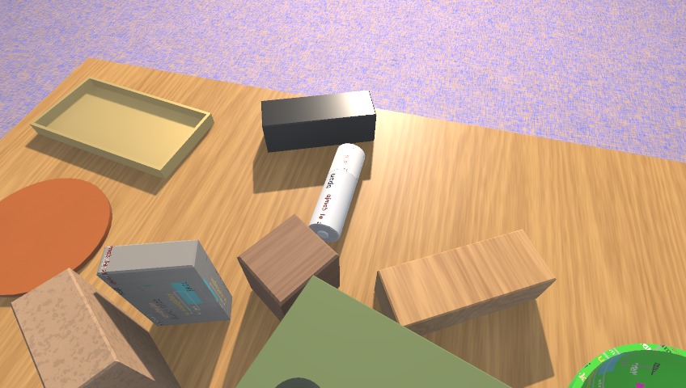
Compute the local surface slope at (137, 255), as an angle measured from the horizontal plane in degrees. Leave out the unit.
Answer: 0
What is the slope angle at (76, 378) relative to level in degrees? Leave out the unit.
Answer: 0
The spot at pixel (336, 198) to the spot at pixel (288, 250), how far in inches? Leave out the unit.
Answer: 2.3
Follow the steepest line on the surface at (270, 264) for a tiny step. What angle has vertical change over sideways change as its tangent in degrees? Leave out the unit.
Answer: 0
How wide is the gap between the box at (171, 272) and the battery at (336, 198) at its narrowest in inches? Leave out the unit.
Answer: 2.3
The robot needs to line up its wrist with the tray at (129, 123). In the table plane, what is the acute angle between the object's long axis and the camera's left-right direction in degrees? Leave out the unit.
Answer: 22
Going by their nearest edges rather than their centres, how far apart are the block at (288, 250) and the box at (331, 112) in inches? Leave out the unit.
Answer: 3.4
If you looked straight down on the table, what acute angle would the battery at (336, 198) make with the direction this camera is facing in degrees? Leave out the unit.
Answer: 15
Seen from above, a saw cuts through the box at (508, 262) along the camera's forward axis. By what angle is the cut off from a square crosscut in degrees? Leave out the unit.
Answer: 17
